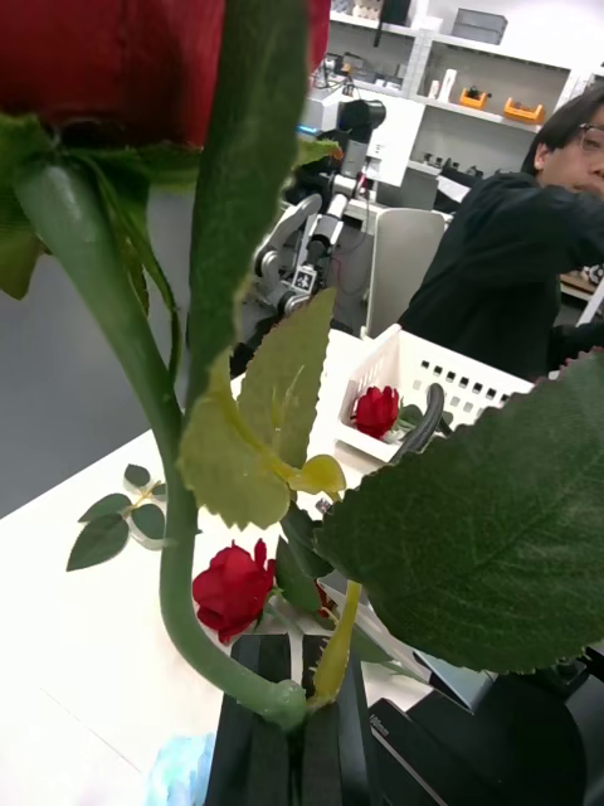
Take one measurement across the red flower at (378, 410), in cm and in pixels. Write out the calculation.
Physical size ~ 7.0 cm
Endpoints: (356, 399), (396, 419)
Size in the image = sqrt((396 - 356)**2 + (419 - 399)**2) = 45 px
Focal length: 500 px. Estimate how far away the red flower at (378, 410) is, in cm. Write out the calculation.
Depth = focal length * physical size / size in the image = 500 * 7.0 / 45 = 77.8 cm
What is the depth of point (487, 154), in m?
3.997
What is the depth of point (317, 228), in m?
2.009
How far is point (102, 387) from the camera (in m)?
2.053
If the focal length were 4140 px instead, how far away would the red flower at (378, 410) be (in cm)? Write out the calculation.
Depth = focal length * physical size / size in the image = 4140 * 7.0 / 45 = 644.0 cm
